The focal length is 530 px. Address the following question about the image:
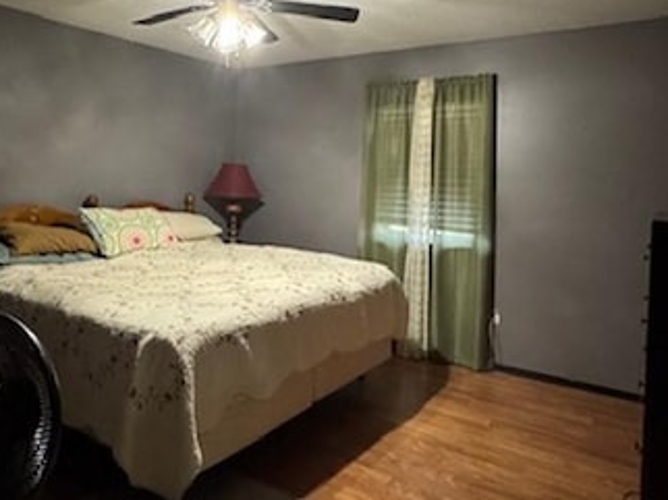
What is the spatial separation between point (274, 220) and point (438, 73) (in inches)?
75.5

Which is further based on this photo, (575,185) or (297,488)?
(575,185)

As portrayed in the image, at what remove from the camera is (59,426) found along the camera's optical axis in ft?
3.52

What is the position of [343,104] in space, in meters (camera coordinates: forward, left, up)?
(4.22, -0.06, 1.21)

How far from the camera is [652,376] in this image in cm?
174

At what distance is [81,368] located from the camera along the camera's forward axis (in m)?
2.07

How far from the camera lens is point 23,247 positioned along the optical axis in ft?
9.74

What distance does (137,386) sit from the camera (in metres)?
1.86

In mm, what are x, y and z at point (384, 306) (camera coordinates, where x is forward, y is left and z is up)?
(3150, -281, -302)

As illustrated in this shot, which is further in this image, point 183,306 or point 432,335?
point 432,335

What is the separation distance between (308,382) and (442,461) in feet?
2.40

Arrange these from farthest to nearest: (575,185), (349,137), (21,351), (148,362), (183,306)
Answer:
(349,137) → (575,185) → (183,306) → (148,362) → (21,351)

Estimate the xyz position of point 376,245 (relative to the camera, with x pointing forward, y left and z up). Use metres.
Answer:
(4.17, -0.32, 0.06)

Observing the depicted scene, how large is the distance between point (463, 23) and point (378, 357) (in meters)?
2.16

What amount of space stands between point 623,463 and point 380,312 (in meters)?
1.33

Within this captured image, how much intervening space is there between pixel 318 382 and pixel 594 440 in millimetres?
1469

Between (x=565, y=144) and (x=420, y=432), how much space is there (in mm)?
2017

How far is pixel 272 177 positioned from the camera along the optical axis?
469cm

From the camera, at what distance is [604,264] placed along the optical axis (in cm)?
343

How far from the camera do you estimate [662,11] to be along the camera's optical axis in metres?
3.00

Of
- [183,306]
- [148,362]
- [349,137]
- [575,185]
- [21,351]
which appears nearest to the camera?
[21,351]

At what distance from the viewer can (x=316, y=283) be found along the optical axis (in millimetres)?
2772

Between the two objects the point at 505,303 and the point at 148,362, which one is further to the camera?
the point at 505,303
